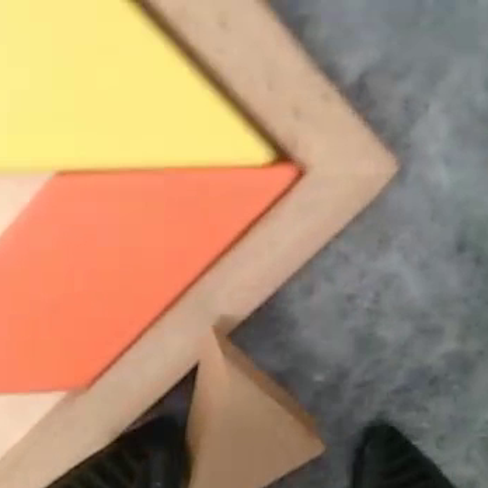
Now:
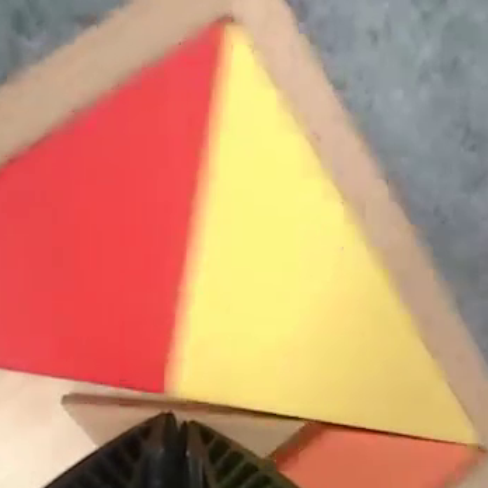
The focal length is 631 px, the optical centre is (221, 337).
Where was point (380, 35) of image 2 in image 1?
out of view
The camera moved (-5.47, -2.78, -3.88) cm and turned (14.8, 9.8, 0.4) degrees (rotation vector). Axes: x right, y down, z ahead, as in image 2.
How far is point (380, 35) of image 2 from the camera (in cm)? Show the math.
In image 1: out of view, so can't triangulate
Depth: about 12.8 cm
